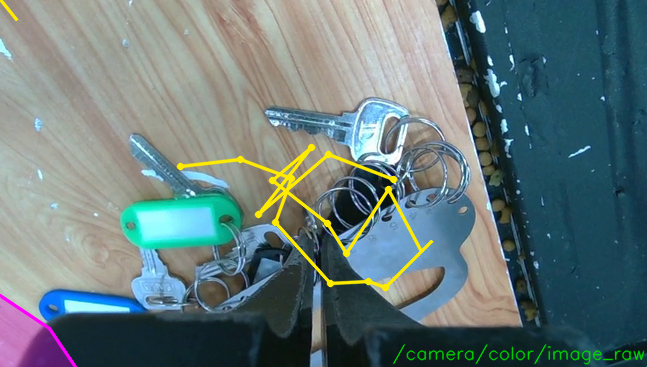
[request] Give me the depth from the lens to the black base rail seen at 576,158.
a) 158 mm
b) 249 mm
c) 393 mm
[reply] a
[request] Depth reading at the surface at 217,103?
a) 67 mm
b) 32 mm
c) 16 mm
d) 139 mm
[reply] d
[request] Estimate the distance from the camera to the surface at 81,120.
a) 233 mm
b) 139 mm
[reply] b
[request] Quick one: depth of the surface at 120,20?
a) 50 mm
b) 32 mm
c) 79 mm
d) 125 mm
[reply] d
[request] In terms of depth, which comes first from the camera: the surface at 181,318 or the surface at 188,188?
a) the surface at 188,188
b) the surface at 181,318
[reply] b
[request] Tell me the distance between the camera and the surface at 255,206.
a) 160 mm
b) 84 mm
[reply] a
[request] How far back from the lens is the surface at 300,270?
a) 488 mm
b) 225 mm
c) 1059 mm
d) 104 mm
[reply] d
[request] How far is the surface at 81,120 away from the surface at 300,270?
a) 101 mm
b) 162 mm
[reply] a
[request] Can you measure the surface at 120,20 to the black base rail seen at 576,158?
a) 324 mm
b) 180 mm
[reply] b
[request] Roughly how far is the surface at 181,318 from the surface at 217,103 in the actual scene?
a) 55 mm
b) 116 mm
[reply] b
